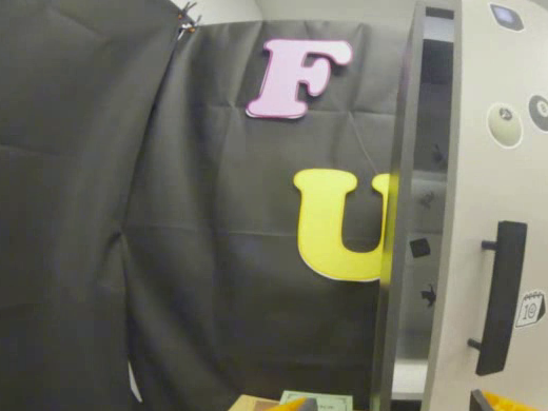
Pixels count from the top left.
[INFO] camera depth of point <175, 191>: 99.3 cm
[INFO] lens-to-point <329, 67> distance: 100.8 cm
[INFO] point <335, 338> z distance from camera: 83.9 cm
